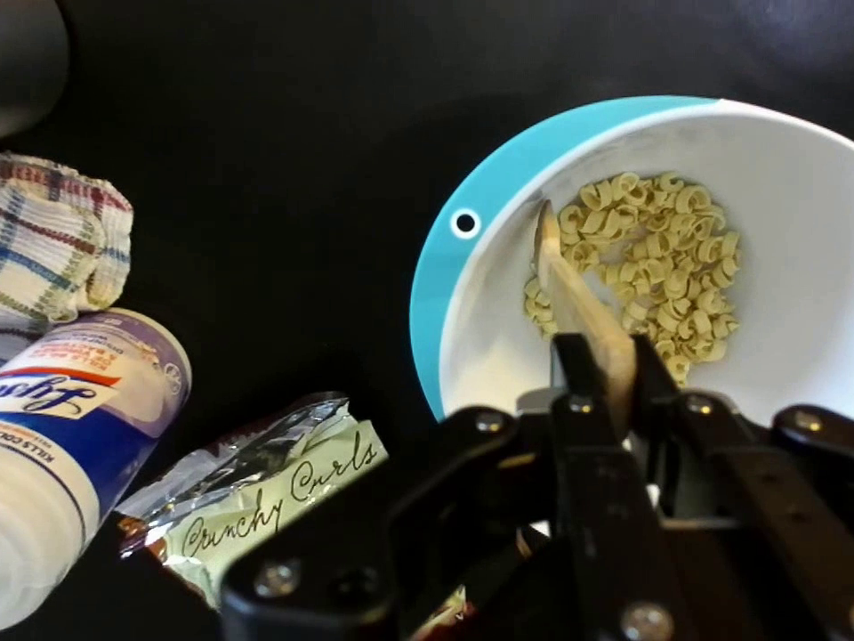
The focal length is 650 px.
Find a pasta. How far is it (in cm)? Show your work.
Position in the image: (646, 234)
Edge pixels: (617, 302), (723, 212)
Span in pixels = sqrt((723 - 617)^2 + (302 - 212)^2) = 139 px
Physical span: about 10.0 cm
Depth = focal length * physical span / span in pixels = 650 * 10.0 / 139 = 46.8 cm
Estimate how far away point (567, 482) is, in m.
0.097
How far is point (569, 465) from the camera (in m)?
0.101
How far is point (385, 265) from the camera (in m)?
0.498
